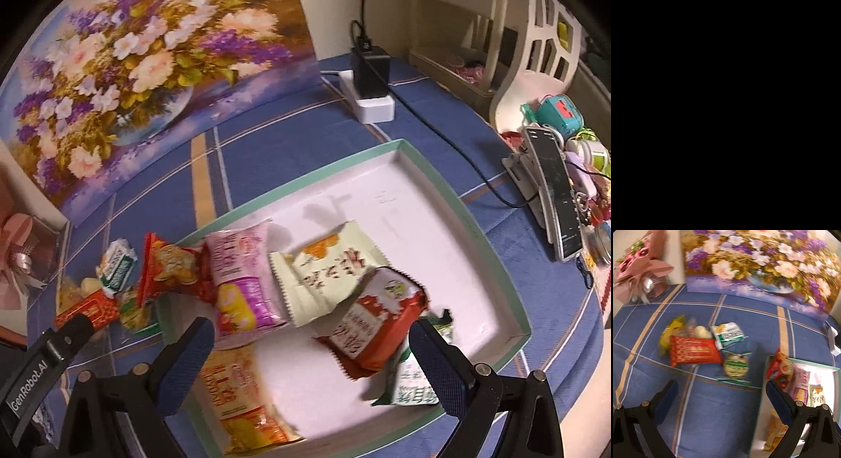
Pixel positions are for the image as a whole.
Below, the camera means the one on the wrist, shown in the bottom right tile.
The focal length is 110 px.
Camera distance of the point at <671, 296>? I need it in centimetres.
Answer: Approximately 38.2 cm.
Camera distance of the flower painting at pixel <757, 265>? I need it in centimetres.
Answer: Approximately 26.1 cm.
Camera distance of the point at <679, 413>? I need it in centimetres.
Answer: Approximately 18.0 cm.
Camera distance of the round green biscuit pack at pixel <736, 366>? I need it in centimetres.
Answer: Approximately 21.6 cm.
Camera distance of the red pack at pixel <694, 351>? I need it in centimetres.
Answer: Approximately 19.4 cm.
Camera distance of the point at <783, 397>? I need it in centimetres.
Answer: Approximately 7.5 cm.
